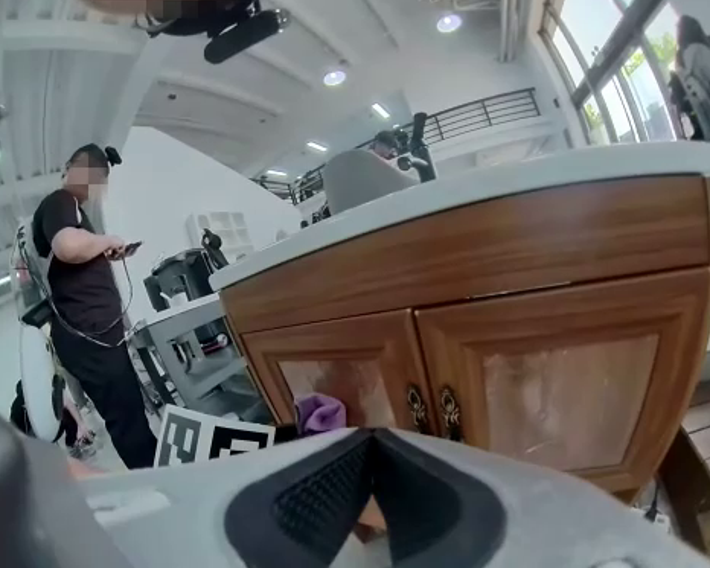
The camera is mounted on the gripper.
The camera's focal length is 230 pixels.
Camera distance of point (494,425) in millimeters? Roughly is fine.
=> 186 millimetres
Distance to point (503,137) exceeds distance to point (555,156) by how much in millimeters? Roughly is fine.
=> 4415 millimetres
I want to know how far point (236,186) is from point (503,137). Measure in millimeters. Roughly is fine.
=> 6046 millimetres
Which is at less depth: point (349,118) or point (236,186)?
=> Point (236,186)
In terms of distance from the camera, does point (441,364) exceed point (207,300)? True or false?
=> False
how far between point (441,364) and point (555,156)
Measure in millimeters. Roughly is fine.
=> 195 millimetres
